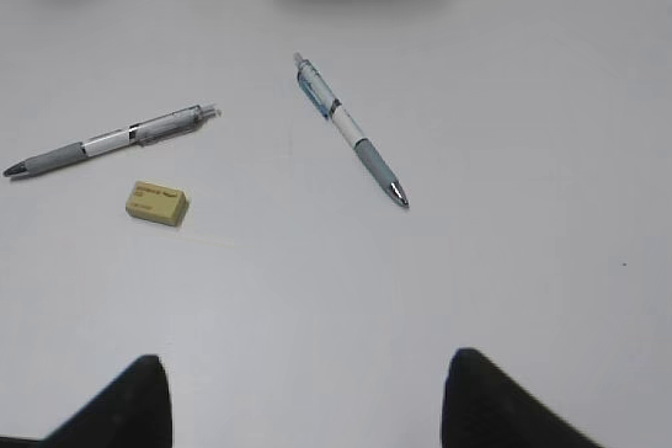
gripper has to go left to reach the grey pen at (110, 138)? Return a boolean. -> True
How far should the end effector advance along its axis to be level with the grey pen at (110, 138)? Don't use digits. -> Thirty-one centimetres
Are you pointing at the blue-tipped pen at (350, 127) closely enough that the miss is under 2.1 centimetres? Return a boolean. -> False
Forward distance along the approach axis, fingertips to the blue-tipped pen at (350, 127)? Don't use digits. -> Thirty-one centimetres
